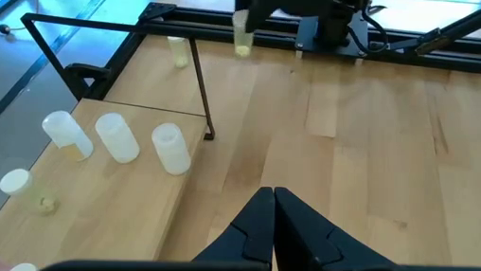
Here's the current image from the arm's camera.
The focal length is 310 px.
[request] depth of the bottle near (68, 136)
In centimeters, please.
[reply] 35.4
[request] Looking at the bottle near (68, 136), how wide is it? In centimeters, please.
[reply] 3.3
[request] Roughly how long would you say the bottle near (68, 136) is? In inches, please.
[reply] 2.6
